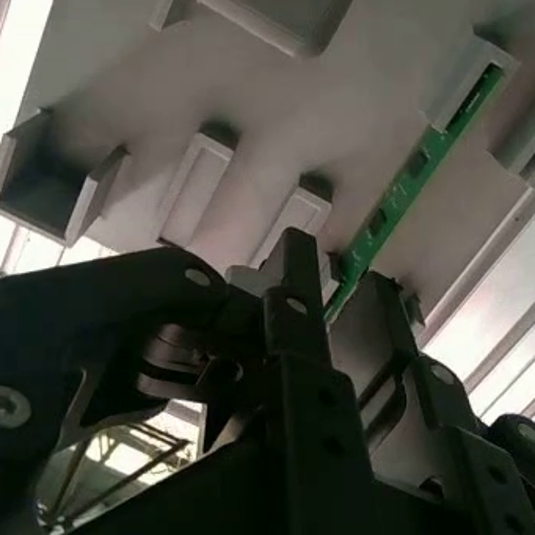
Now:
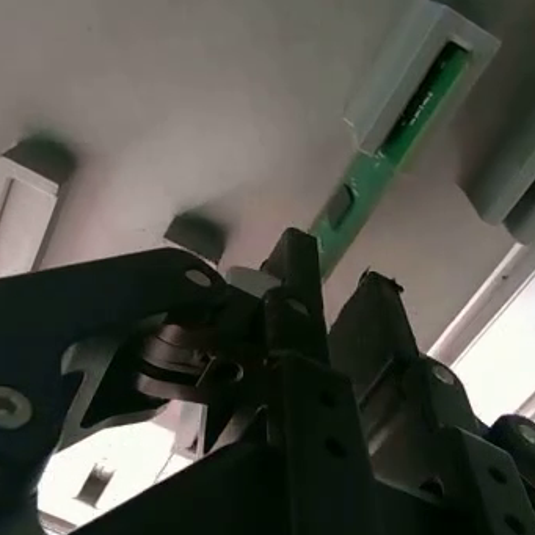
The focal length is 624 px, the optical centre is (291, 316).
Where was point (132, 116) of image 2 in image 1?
[281, 107]
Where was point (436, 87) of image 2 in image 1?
[482, 90]
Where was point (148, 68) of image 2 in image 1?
[295, 76]
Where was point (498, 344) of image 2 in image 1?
[512, 265]
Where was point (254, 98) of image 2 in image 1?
[361, 95]
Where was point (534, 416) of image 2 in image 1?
out of view
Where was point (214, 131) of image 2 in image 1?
[333, 117]
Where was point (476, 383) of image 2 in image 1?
[497, 294]
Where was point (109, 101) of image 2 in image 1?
[267, 97]
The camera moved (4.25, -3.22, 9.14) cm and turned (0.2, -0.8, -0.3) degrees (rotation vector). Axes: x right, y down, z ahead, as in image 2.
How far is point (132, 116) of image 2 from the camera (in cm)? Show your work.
Match in image 1: (281, 107)
Lens distortion: small
Without the rotation = (281, 107) rotated by (-0.2, 0.8, 0.3) degrees = (291, 109)
Shift in x = 291 − 132 = 159 px
Pixels from centre = 291 − 291 = 0 px
Depth = (focal length × move right − pixels from centre × move ahead) / shift = (624 × 4.25 − 0 × 9.14) / 159 = (2652 − 0) / 159 = 2652 / 159 = 16.7 cm
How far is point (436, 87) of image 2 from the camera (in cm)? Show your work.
Match in image 1: (482, 90)
Lens distortion: small
Without the rotation = (482, 90) rotated by (-0.2, 0.8, 0.3) degrees = (493, 93)
Shift in x = 493 − 436 = 57 px
Pixels from centre = 493 − 291 = 202 px
Depth = (focal length × move right − pixels from centre × move ahead) / shift = (624 × 4.25 − 202 × 9.14) / 57 = (2652 − 1846.28) / 57 = 805.72 / 57 = 14.1 cm
